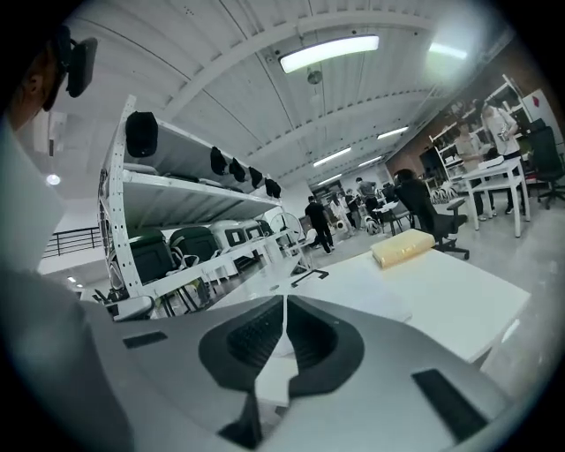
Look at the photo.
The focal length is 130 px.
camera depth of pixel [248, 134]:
209 centimetres
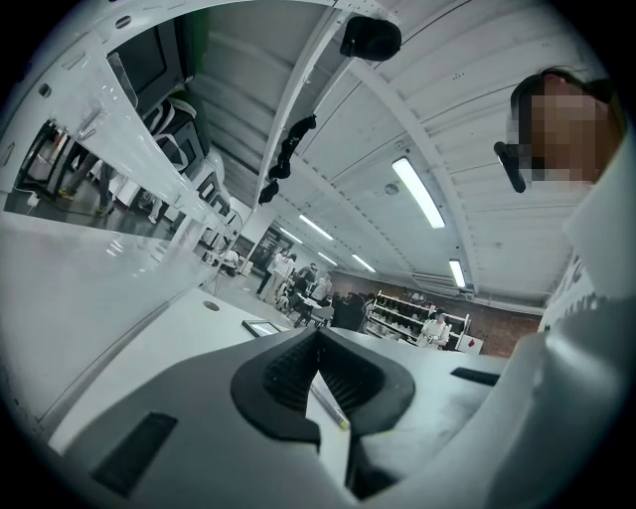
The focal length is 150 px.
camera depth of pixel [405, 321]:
372 centimetres
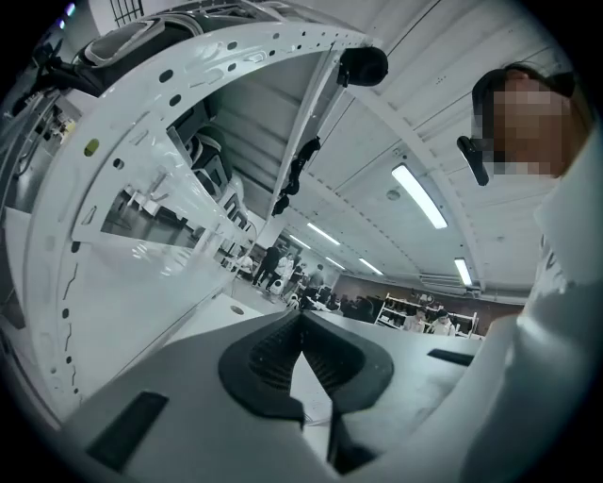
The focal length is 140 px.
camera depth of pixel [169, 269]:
64 centimetres
